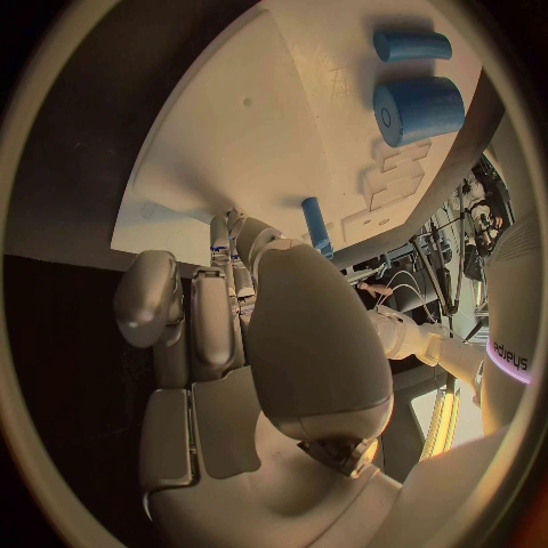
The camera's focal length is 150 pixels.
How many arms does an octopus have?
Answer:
Eight arms
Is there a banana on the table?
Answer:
No, there is no banana on the table.
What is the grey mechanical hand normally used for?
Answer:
Grasping and moving objects
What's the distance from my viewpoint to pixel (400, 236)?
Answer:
about 0.415 metres
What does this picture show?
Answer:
A fisheye view past a grey robot hand reaching toward a pale tabletop that holds blue cylinders and some white blocky pieces.
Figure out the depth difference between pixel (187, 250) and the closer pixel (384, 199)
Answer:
about 0.054 metres
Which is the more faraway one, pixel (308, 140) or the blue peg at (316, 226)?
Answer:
the blue peg at (316, 226)
